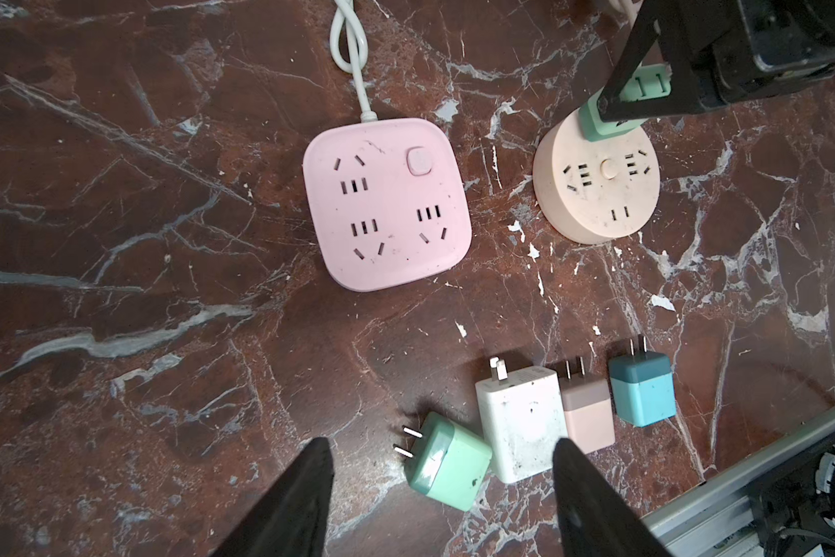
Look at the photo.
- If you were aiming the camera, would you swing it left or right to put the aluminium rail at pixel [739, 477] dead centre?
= right
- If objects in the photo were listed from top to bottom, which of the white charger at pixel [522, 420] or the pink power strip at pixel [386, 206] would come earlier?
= the pink power strip
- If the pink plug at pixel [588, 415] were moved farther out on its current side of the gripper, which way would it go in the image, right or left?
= right
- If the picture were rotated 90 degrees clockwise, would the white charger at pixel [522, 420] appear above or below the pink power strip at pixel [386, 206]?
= below
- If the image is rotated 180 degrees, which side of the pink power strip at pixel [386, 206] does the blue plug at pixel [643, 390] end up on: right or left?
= left
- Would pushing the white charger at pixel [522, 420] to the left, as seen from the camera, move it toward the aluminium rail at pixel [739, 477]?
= no
